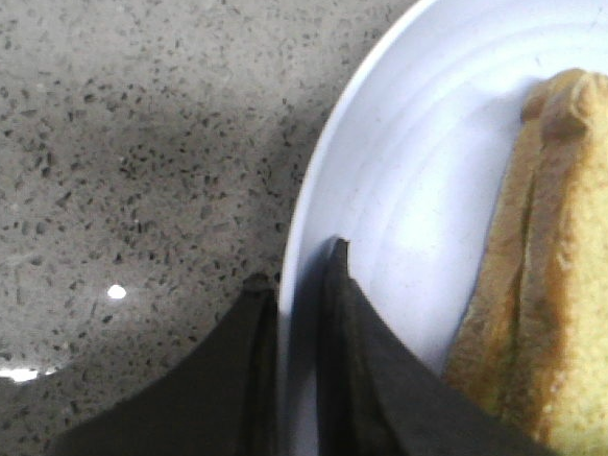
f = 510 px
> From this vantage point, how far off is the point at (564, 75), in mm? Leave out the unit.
149
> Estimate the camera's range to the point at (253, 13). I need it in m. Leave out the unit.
0.143
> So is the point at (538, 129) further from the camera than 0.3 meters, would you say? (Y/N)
N.
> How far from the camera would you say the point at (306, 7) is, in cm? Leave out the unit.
14.7
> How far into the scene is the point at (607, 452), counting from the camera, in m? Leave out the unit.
0.128
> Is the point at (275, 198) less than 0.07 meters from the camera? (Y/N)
N.
